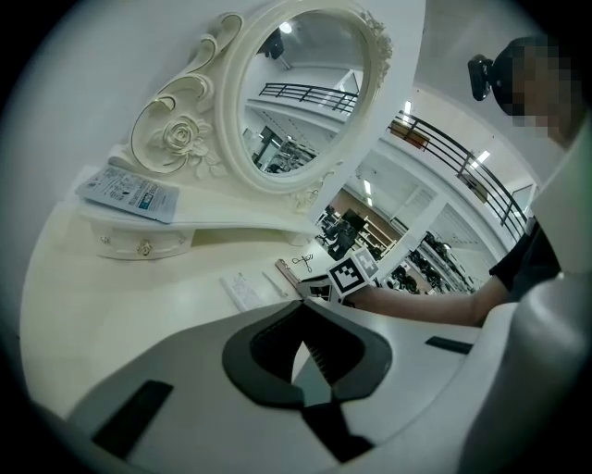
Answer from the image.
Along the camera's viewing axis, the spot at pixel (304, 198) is 60.3 cm out.
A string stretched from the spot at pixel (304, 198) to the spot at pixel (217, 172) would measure 38.7 cm.
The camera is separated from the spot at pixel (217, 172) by 28.2 cm.
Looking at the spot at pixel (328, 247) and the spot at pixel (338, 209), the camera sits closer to the spot at pixel (328, 247).
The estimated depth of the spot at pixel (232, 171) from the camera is 30.2 cm.
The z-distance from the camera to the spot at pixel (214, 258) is 27.6 cm.
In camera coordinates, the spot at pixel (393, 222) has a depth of 388.0 cm.
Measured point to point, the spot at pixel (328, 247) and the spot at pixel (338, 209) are 162.7 cm apart.
